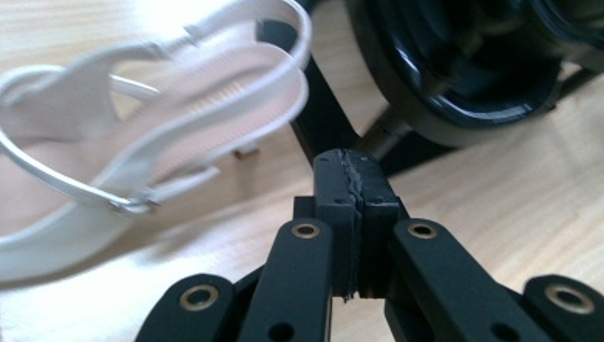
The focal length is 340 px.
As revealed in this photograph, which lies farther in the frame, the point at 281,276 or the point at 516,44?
the point at 516,44

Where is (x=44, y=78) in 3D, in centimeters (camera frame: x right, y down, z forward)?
(-11.6, -4.2, 15.2)

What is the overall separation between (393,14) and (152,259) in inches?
6.60

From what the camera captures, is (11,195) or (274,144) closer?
(11,195)

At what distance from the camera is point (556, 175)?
29.8cm

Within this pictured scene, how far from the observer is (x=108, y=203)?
0.456 ft

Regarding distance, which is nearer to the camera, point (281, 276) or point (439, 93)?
point (281, 276)

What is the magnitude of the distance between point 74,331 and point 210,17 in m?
0.157

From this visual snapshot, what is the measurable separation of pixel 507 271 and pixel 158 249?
23.7 centimetres

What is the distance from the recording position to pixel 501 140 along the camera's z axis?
11.73 inches

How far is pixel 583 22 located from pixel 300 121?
0.156 metres

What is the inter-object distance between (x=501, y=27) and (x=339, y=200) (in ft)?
0.263

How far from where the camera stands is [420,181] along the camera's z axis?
0.254 meters

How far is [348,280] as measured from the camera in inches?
3.33

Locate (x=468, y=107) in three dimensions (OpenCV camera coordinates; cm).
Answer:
(7.2, -2.7, 14.3)

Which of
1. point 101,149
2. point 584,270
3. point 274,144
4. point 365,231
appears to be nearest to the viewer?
point 365,231

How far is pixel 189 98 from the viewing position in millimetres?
160

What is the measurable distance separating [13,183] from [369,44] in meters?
0.195

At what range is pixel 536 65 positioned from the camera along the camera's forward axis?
160mm

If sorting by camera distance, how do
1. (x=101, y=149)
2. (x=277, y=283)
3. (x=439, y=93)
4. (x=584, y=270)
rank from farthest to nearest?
(x=584, y=270), (x=101, y=149), (x=439, y=93), (x=277, y=283)

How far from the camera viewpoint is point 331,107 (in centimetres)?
24.6

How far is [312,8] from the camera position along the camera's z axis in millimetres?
302

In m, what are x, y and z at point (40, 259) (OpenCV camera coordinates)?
(-0.121, 0.041, 0.156)
